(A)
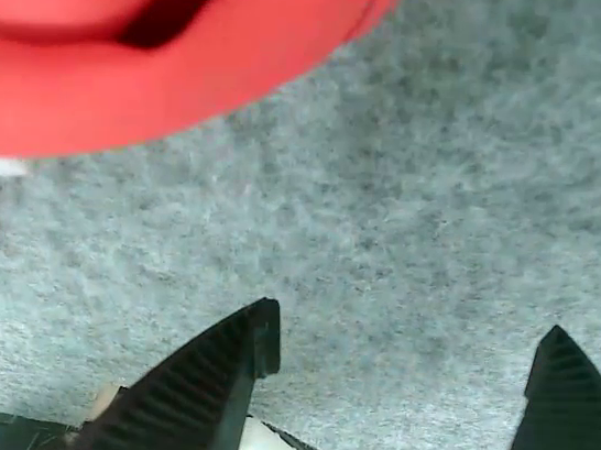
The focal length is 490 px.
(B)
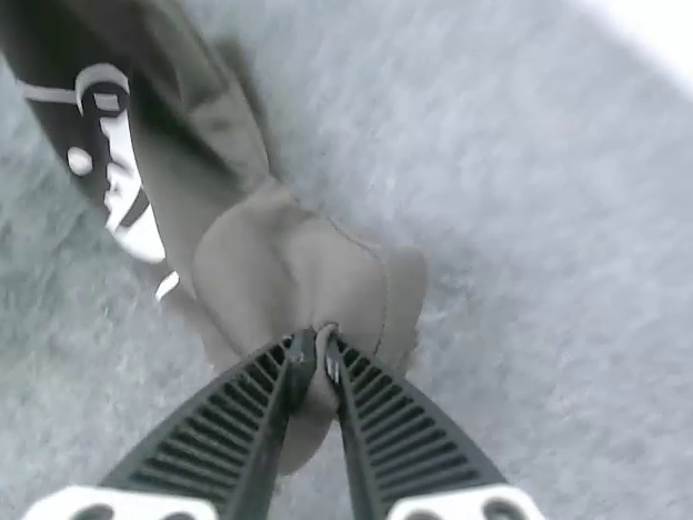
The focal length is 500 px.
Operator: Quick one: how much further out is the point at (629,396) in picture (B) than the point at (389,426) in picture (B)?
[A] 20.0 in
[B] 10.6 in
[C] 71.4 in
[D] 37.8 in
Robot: [B] 10.6 in
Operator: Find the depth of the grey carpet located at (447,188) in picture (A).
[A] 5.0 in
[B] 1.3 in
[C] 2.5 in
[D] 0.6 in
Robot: [A] 5.0 in
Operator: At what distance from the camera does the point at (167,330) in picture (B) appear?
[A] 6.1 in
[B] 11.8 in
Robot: [B] 11.8 in
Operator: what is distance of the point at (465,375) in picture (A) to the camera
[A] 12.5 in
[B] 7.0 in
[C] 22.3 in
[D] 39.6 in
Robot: [B] 7.0 in
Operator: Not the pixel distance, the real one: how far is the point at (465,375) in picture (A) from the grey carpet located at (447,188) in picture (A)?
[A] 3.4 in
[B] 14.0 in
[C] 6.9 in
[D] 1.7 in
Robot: [A] 3.4 in
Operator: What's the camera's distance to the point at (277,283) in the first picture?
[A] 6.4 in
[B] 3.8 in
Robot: [A] 6.4 in
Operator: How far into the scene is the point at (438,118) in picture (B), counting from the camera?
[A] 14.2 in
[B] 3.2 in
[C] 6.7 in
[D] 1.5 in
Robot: [A] 14.2 in
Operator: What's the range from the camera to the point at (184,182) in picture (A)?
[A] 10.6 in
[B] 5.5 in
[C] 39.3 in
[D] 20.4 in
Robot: [B] 5.5 in
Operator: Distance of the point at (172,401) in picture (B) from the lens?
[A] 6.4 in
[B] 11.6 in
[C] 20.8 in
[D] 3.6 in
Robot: [B] 11.6 in
